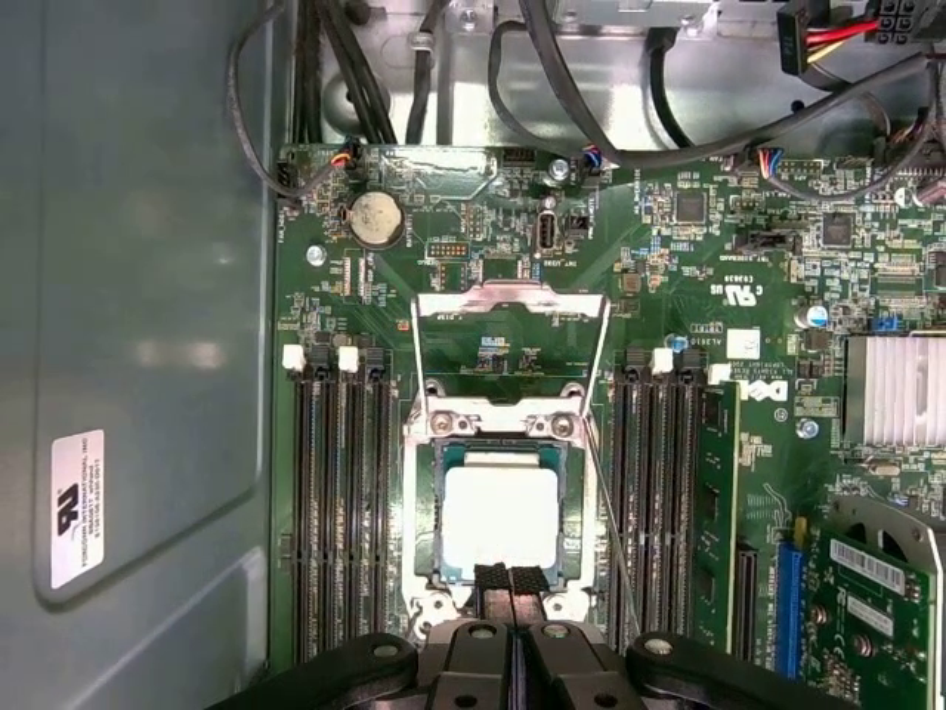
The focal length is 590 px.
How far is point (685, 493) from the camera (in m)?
0.227
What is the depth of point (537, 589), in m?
0.143
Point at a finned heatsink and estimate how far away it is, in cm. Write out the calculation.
Location: (895, 400)
Endpoints: (895, 337), (895, 445)
Apparent size = 445 - 337 = 108 px
Physical size: about 4.1 cm
Depth = focal length * physical size / apparent size = 590 * 4.1 / 108 = 22.4 cm
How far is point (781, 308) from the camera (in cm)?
22.9
